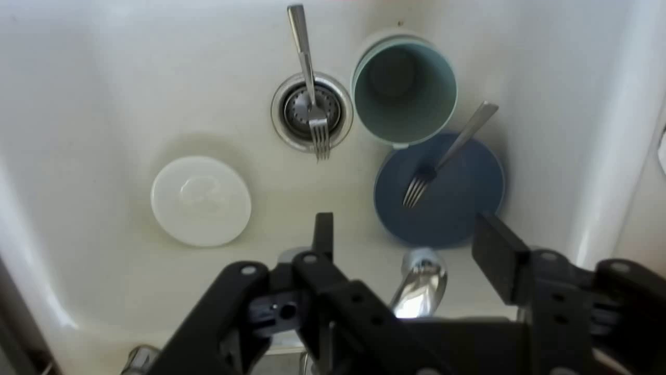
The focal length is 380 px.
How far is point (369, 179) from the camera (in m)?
0.563
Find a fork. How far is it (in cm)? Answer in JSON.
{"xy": [449, 155], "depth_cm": 47.5}
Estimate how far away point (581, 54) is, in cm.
34.7
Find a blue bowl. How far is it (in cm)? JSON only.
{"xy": [463, 203], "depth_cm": 51.8}
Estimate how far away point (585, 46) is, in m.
0.342
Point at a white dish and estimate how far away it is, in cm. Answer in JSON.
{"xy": [201, 203], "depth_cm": 53.8}
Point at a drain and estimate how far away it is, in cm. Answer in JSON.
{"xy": [298, 114], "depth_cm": 52.8}
